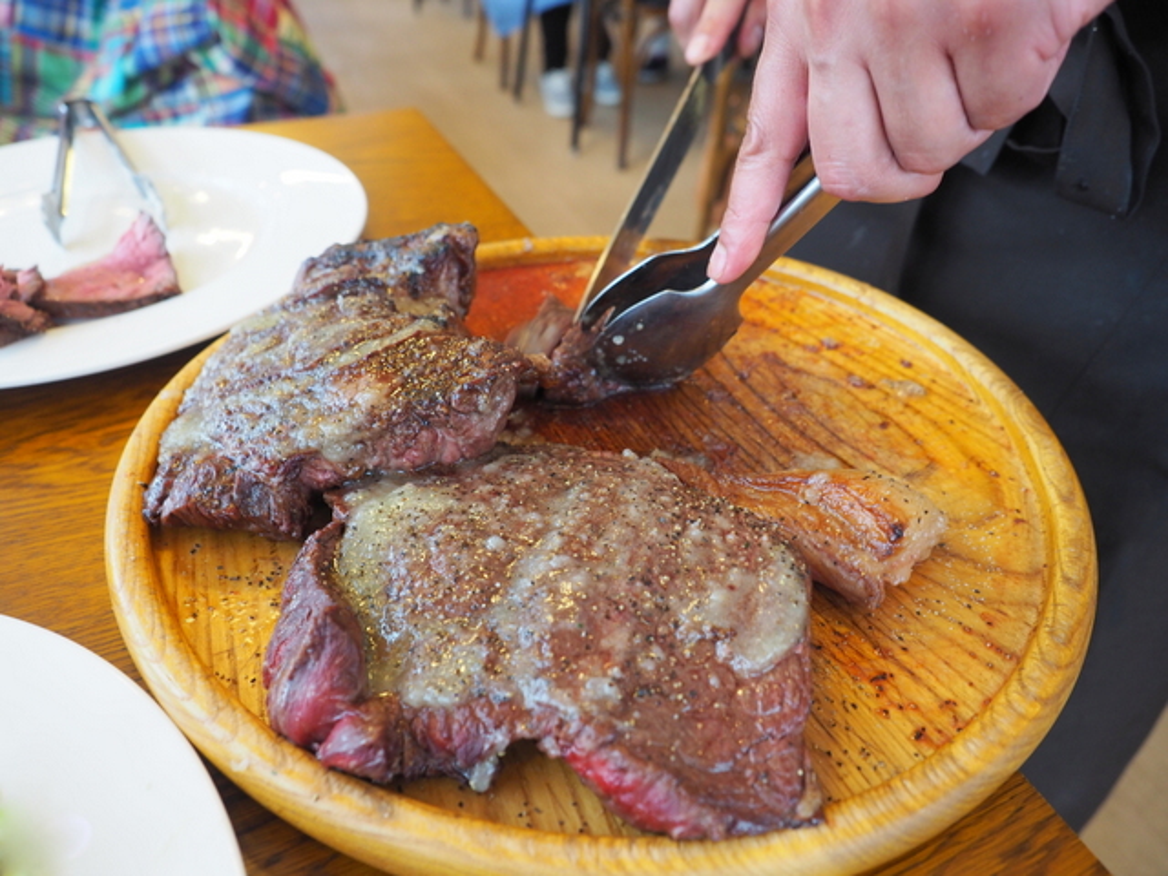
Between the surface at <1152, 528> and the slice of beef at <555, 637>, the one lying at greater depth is the surface at <1152, 528>.
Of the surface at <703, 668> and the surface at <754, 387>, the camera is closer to the surface at <703, 668>.
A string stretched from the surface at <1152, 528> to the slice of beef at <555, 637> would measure 12in.
